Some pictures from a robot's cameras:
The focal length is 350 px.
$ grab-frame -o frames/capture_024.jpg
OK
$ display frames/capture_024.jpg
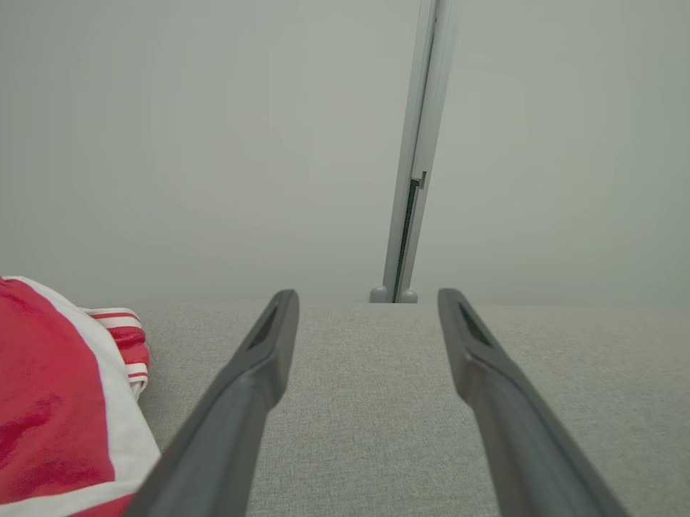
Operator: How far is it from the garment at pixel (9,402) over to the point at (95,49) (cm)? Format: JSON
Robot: {"result_cm": 60.5}
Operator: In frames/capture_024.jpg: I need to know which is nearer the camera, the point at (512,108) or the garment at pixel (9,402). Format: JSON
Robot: {"result": "garment at pixel (9,402)"}
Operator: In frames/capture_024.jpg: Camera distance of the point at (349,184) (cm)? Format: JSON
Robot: {"result_cm": 69.2}
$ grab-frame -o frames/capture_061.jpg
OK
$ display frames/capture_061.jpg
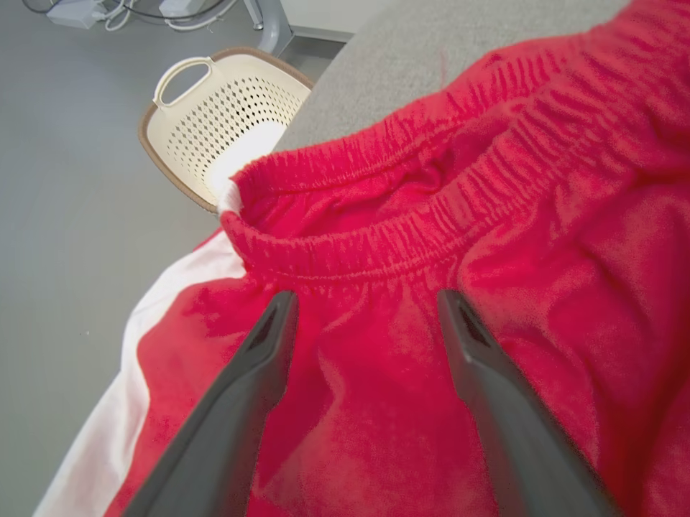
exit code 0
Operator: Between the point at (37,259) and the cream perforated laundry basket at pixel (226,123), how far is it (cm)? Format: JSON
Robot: {"result_cm": 55.2}
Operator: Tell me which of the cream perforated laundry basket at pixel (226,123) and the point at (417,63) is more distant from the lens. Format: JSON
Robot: {"result": "cream perforated laundry basket at pixel (226,123)"}
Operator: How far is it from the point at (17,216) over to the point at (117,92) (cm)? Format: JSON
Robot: {"result_cm": 42.4}
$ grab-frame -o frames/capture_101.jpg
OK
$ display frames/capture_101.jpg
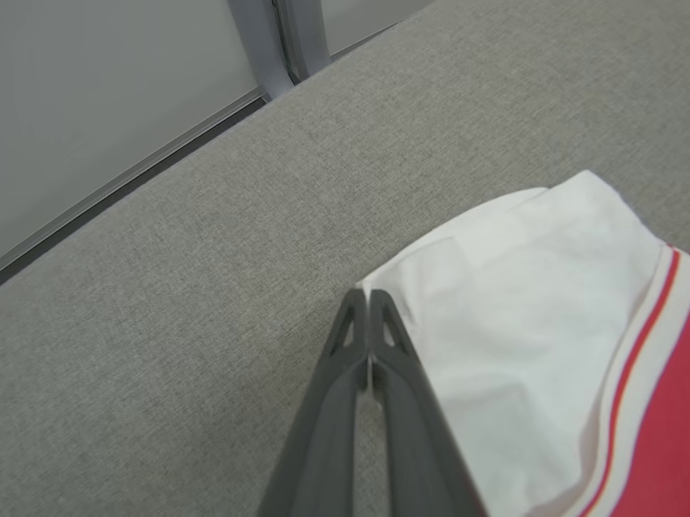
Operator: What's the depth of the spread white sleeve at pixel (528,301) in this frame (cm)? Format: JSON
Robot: {"result_cm": 14.4}
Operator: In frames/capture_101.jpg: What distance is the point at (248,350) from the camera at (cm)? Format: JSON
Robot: {"result_cm": 14.6}
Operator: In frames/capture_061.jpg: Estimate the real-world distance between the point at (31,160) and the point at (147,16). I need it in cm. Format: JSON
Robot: {"result_cm": 55.3}
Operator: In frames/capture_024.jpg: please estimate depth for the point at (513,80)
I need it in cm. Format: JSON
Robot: {"result_cm": 63.0}
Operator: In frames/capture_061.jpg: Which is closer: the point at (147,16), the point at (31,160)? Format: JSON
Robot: {"result": "point at (31,160)"}
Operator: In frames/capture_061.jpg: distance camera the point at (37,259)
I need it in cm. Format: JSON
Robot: {"result_cm": 80.2}
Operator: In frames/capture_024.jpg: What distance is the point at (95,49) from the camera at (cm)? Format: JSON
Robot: {"result_cm": 57.3}
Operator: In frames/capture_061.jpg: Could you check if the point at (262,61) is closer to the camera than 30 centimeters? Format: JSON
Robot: {"result": false}
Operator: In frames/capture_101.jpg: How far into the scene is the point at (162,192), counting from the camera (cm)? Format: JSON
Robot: {"result_cm": 18.1}
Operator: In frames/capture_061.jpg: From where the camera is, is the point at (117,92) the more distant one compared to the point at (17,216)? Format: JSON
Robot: {"result": true}
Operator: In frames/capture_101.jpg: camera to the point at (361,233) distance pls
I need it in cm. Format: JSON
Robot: {"result_cm": 16.2}
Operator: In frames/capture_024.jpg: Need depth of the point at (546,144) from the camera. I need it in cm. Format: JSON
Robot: {"result_cm": 67.5}
